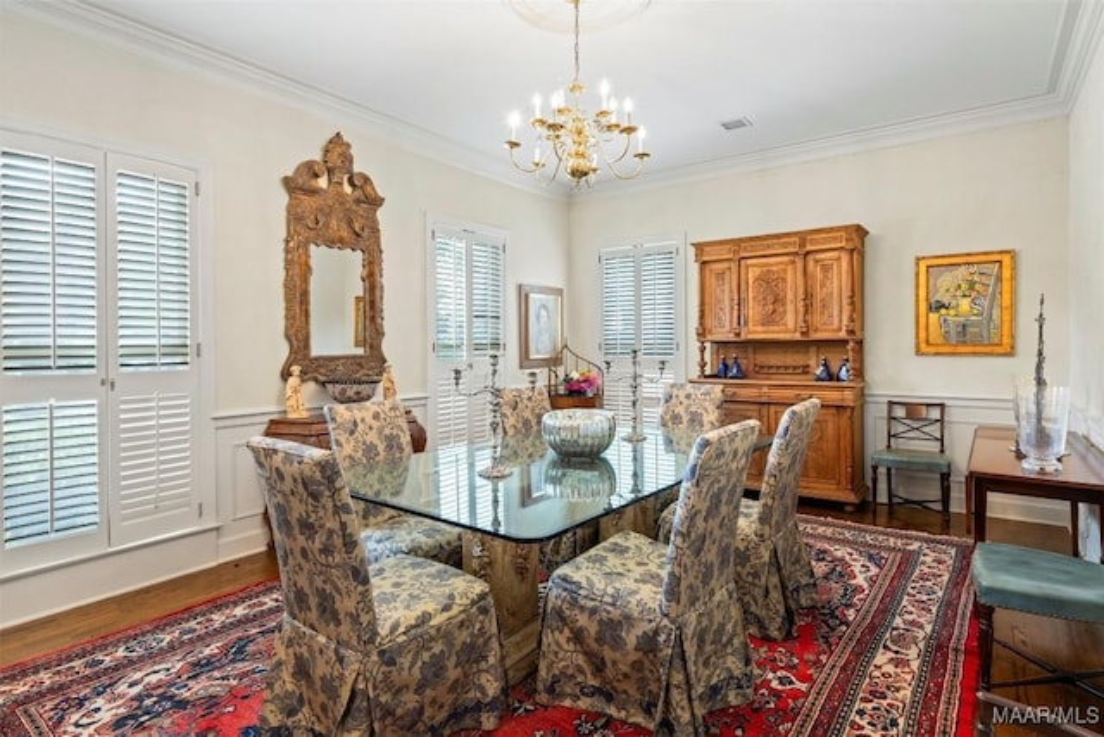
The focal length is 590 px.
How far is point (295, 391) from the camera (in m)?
3.85
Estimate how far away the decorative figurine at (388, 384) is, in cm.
448.8
